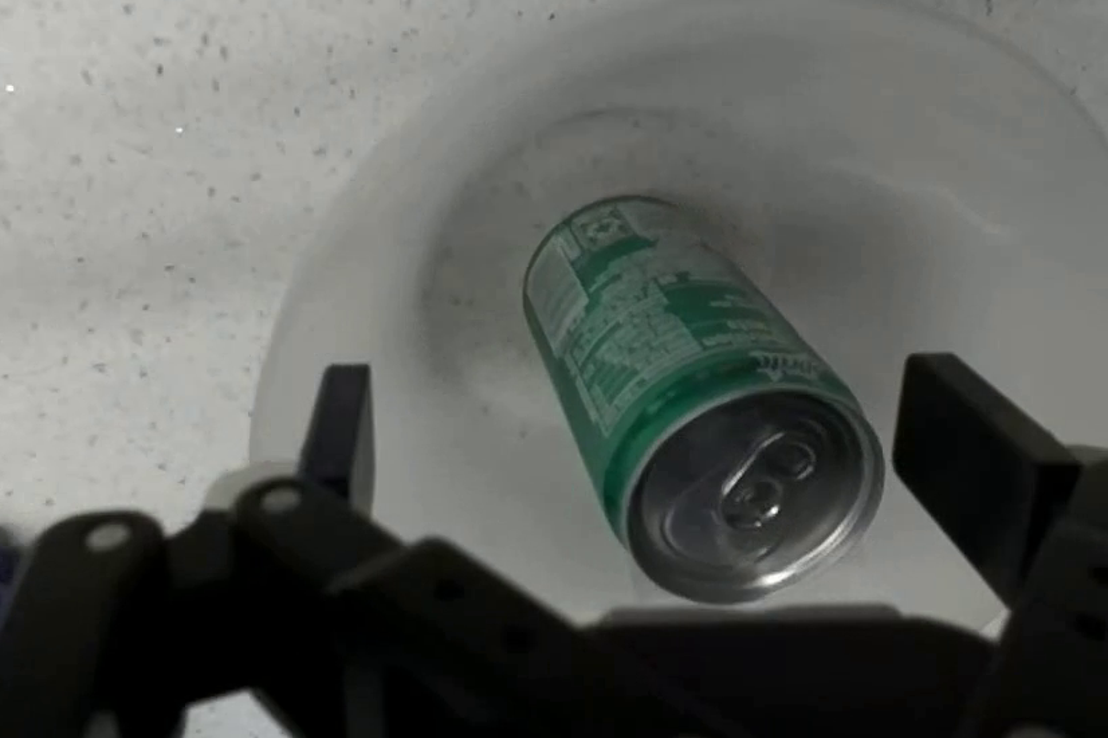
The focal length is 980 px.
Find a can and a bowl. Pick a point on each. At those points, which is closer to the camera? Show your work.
Can: at (657, 325), depth ~ 21.1 cm
Bowl: at (1032, 165), depth ~ 29.4 cm
Compare the depths: 21.1 < 29.4
Closer: can
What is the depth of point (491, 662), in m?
0.079
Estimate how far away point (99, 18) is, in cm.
24.0
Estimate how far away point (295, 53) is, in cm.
25.0
